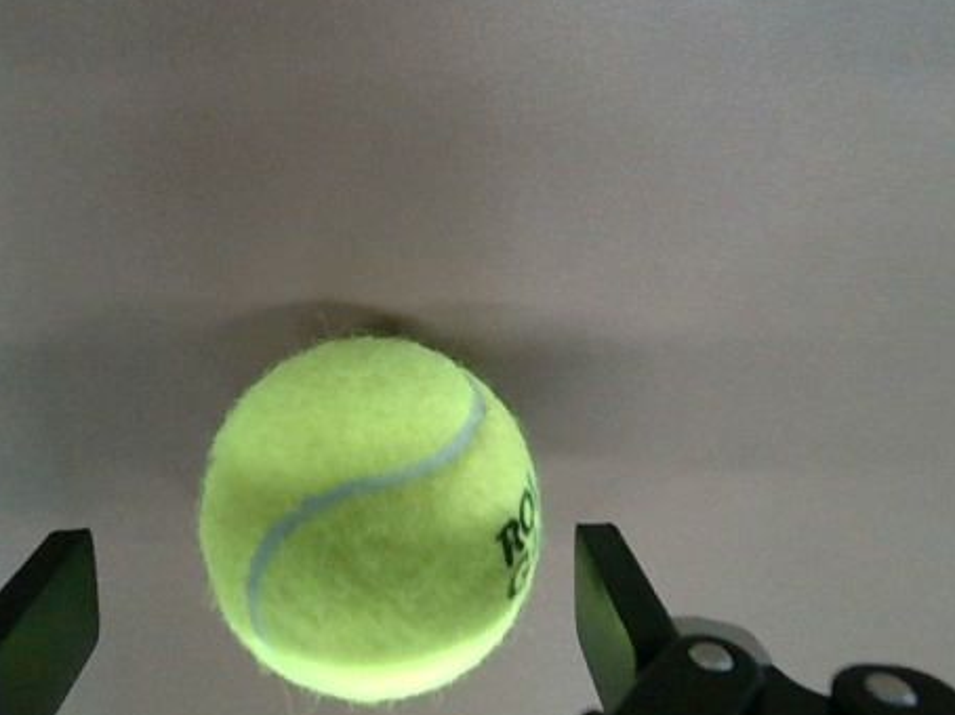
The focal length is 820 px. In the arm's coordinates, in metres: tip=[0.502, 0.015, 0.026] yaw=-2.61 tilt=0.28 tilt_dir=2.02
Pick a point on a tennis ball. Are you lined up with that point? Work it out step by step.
Tennis ball: pixel (369, 514)
Where the gripper would land: (336, 541)
Error right in the image ≈ 0.008 m
Error up in the image ≈ 0.023 m
Image right, in the arm's axes = (cos(yaw), sin(yaw)) = (cos(-2.61), sin(-2.61)) = (-0.862, -0.507)
Image up, in the arm's axes = (-sin(yaw), cos(yaw)) = (0.507, -0.862)
Move = error right × image right + error up × image up = 0.008 × (-0.862, -0.507) + 0.023 × (0.507, -0.862) = (0.005, -0.024) m
Target = tip + move = (0.502, 0.015) + (0.005, -0.024) = (0.507, -0.009) m
Distance to move = √(0.005² + (-0.024)²) = 0.025 m
Lined up (within 0.02 m)? 0.025 ≥ 0.02, so no
